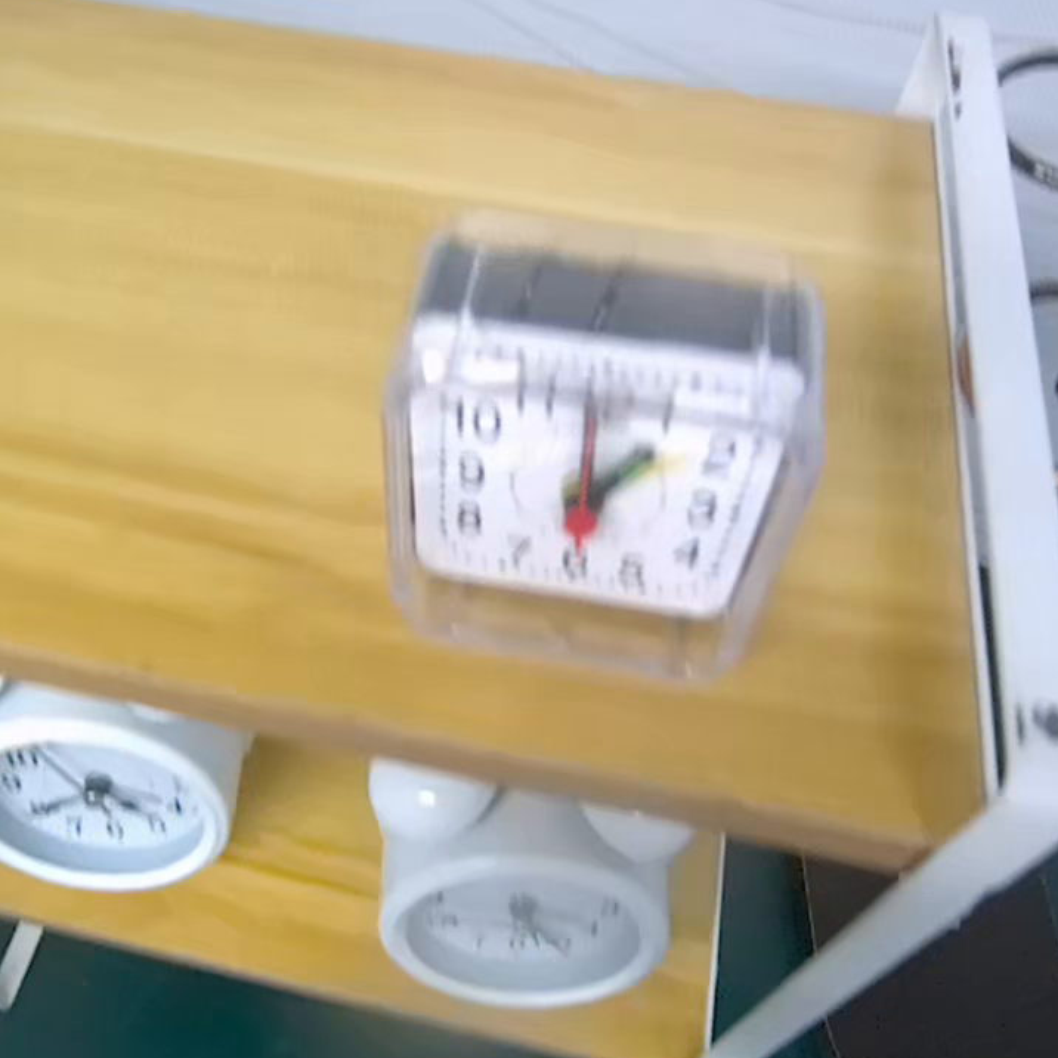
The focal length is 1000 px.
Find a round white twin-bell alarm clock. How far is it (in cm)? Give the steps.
Location: (525, 884)
Edge pixels: (384, 870), (670, 931)
Size in pixels = sqrt((670 - 384)^2 + (931 - 870)^2) = 292 px
Physical size: about 7.8 cm
Depth = focal length * physical size / size in pixels = 1000 * 7.8 / 292 = 26.7 cm
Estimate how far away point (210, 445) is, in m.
0.195
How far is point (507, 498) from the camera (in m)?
0.155
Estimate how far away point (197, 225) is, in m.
0.229
